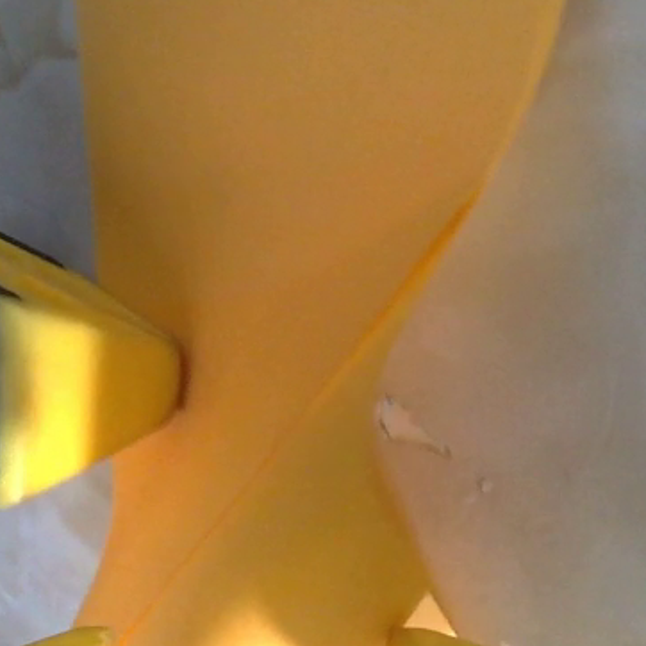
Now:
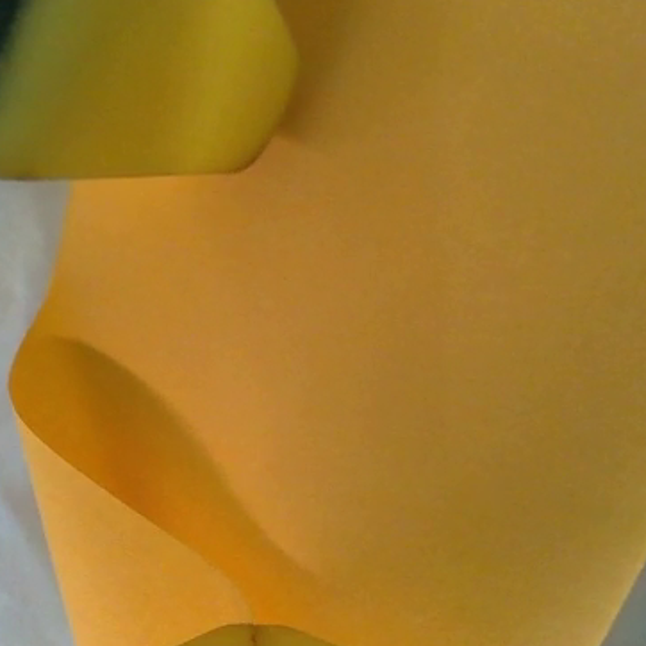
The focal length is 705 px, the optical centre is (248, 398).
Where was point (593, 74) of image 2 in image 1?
[300, 18]
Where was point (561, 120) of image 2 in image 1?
[294, 53]
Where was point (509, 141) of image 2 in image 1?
[274, 82]
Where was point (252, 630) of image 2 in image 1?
on the gripper
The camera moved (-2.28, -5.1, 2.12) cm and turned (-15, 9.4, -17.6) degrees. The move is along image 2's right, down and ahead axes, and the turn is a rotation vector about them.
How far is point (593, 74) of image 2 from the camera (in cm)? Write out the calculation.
Match in image 1: (300, 18)
Lens distortion: small
With the camera's turn undone = (300, 18) rotated by (15, -9.4, 17.6) degrees = (350, -231)
Disparity in y = -231 - 74 = -305 px
Pixels from centre = -231 - 398 = -629 px
Depth = (focal length * move down - pixels from centre * move ahead) / disparity = (705 * (-5.1) - (-629) * 2.12) / (-305) = (-3595.5 - (-1333.48)) / (-305) = -2262.02 / (-305) = 7.4 cm
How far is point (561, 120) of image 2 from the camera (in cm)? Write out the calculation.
Match in image 1: (294, 53)
Lens distortion: small
With the camera's turn undone = (294, 53) rotated by (15, -9.4, 17.6) degrees = (329, -189)
Disparity in y = -189 - 120 = -309 px
Pixels from centre = -189 - 398 = -587 px
Depth = (focal length * move down - pixels from centre * move ahead) / disparity = (705 * (-5.1) - (-587) * 2.12) / (-309) = (-3595.5 - (-1244.44)) / (-309) = -2351.06 / (-309) = 7.6 cm
